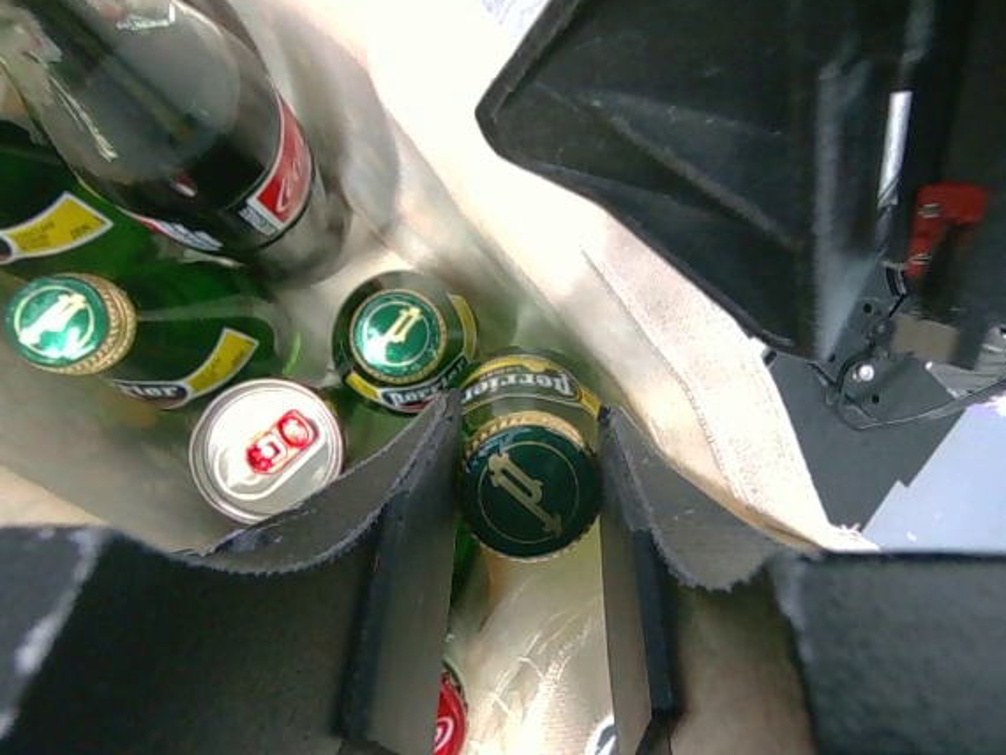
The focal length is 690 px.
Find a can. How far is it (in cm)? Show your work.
Pixel: (269, 441)
Edge pixels: (194, 481), (333, 411)
Size in pixels = sqrt((333 - 194)**2 + (481 - 411)**2) = 156 px
Real size ~ 5.2 cm
Depth = focal length * real size / size in pixels = 690 * 5.2 / 156 = 23.0 cm
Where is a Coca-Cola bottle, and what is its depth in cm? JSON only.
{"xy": [154, 103], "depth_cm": 16.4}
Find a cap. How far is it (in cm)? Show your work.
Pixel: (73, 323)
Edge pixels: (71, 274), (71, 374)
Size in pixels = 374 - 274 = 100 px
Real size ~ 2.8 cm
Depth = focal length * real size / size in pixels = 690 * 2.8 / 100 = 19.3 cm
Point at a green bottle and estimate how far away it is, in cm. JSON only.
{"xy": [173, 332], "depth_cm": 23.8}
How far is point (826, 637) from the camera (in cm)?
3.2
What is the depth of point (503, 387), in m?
0.146
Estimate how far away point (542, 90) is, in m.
0.111
